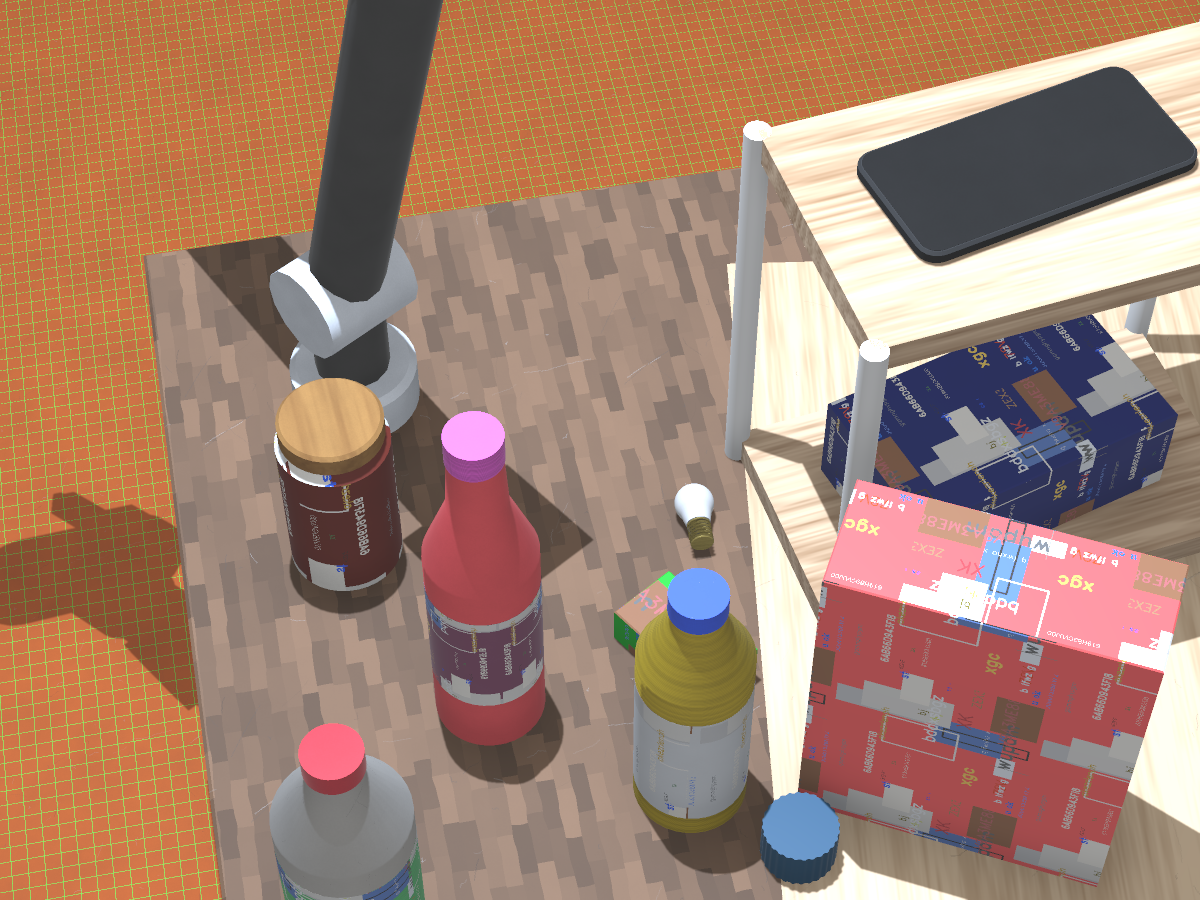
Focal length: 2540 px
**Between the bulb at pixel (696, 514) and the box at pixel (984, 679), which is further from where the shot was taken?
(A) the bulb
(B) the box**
A

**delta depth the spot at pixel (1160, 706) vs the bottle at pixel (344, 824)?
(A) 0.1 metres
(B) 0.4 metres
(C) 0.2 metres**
C

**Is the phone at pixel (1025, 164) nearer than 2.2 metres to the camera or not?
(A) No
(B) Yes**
B

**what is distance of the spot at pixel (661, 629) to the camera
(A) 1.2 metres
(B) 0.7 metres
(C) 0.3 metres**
A

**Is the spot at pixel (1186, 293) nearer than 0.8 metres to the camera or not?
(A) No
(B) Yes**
A

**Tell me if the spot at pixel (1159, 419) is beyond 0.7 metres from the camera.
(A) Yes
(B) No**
A

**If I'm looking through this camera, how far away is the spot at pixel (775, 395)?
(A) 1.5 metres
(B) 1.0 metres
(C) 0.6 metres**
A

